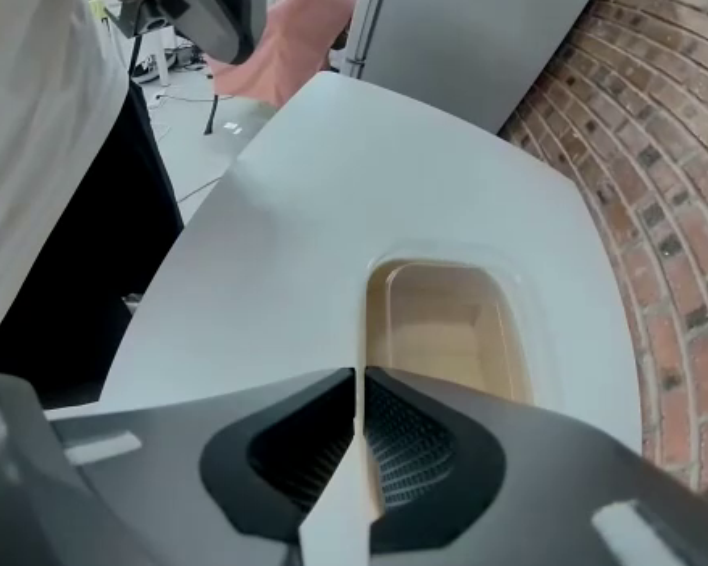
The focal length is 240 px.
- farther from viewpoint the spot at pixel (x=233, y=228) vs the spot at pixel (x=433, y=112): spot at pixel (x=433, y=112)
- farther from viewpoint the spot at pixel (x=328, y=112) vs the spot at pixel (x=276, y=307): spot at pixel (x=328, y=112)
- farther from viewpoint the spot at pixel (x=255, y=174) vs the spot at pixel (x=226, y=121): spot at pixel (x=226, y=121)
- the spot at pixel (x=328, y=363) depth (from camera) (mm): 171
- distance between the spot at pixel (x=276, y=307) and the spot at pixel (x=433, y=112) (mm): 425
